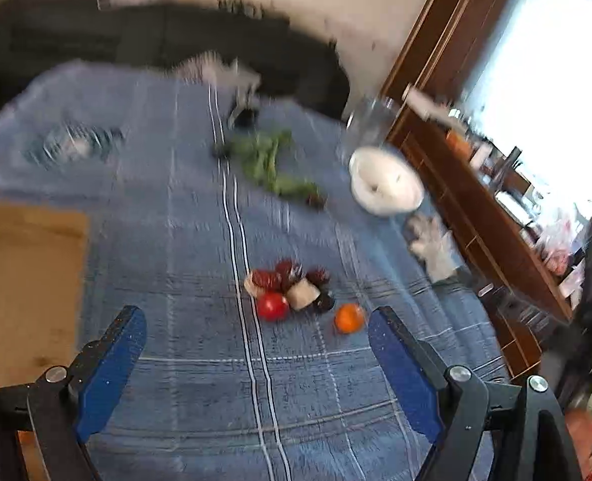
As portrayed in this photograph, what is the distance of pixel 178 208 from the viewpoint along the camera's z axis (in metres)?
0.347

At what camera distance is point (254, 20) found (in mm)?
1101

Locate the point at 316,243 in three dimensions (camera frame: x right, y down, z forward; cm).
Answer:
(2.7, 0.4, 41.1)

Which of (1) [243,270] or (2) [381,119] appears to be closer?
(1) [243,270]

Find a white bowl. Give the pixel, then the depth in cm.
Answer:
(385, 182), 56.8 cm

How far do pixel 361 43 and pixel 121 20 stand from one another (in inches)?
46.79

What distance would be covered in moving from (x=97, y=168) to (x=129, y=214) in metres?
0.097

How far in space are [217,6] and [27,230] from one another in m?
1.327

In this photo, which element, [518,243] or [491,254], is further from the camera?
[491,254]

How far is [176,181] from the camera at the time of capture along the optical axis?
1.229 feet

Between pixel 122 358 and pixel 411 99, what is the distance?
125.2 centimetres

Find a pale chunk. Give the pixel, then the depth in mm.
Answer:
[302, 293], 315 mm

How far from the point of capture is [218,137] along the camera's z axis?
1.607ft

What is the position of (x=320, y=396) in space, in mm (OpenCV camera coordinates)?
(27, 150, 270)

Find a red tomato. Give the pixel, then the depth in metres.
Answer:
(272, 306), 0.291 metres

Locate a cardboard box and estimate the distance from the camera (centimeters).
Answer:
(8, 267), 19.6 centimeters

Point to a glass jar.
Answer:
(368,121)

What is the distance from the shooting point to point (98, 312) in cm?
22.8

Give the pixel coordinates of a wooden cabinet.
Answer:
(486,207)

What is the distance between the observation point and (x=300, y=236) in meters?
0.407

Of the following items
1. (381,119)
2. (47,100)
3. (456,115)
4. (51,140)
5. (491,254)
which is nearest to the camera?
(51,140)

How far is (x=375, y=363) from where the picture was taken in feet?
1.060

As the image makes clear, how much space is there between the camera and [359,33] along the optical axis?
1341 millimetres
